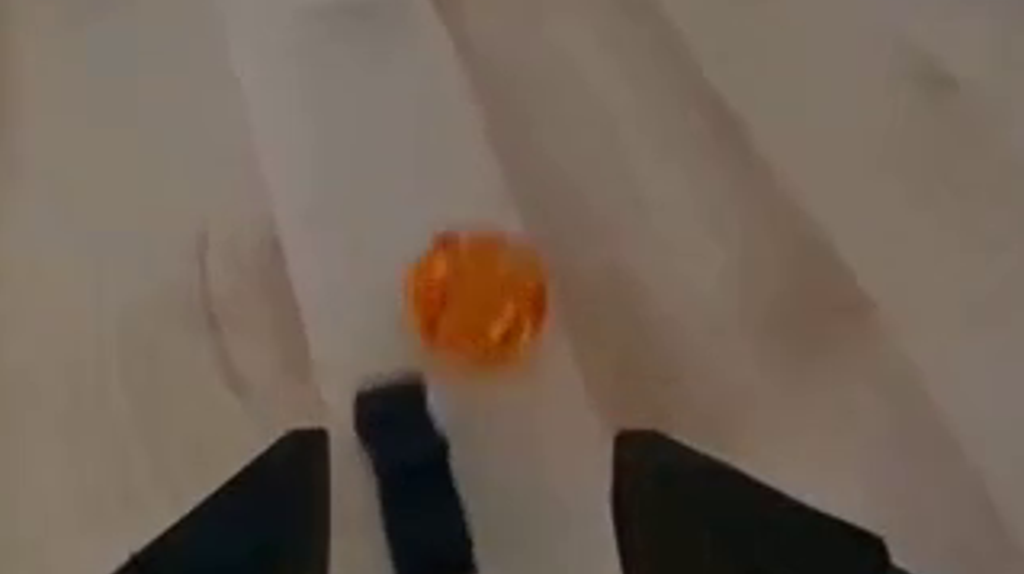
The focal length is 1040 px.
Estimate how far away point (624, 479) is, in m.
0.104
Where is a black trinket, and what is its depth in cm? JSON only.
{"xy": [412, 489], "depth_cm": 15.2}
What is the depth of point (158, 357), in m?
0.176
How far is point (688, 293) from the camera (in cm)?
17.8
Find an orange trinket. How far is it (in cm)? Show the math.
Position in the image: (473, 296)
Edges: (406, 301), (547, 301)
Size in the image = 547 − 406 = 141 px
Physical size ≈ 2.4 cm
Distance from the camera = focal length × physical size / size in the image = 1040 × 2.4 / 141 = 17.7 cm
